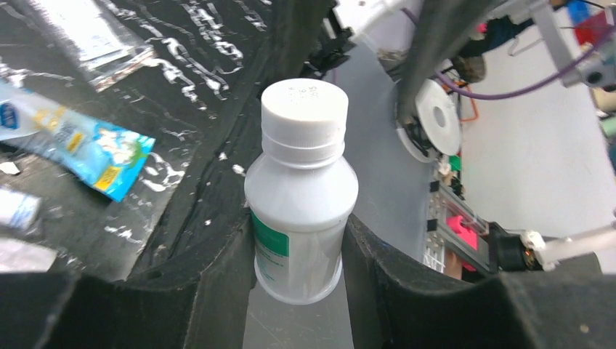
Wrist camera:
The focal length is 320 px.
Pixel (550, 217) vs pixel (349, 188), which is nearer the lens?
pixel (349, 188)
Measure the bottle at (301, 196) to pixel (197, 154), straight line. [centimetres] Leave out the unit.
34.9
Looking at this photo, what's the depth of the bottle at (301, 196)? [centimetres] Leave out the unit.
10.8
hey which is further back, pixel (21, 262) or pixel (580, 173)
pixel (580, 173)
Depth to pixel (96, 47), please. [centimetres] Leave out the unit.
36.6
Which object has the greater depth, pixel (197, 154) or pixel (330, 97)?
pixel (197, 154)
